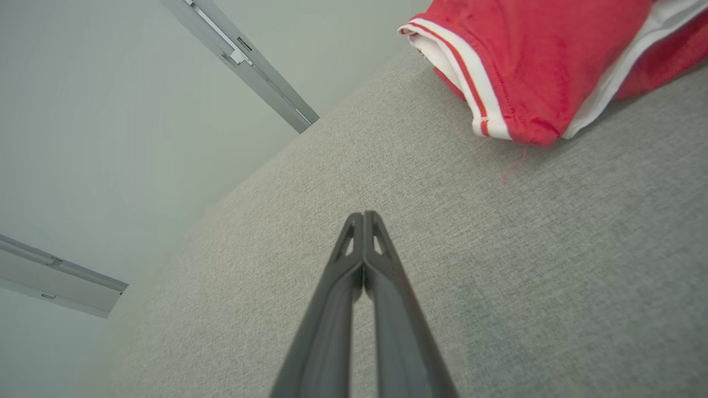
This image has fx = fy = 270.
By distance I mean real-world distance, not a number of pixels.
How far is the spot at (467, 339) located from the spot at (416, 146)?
141 millimeters

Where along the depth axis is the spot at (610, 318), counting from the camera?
104 millimeters

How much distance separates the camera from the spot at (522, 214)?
143 millimeters

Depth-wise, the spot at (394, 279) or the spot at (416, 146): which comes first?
The spot at (394, 279)

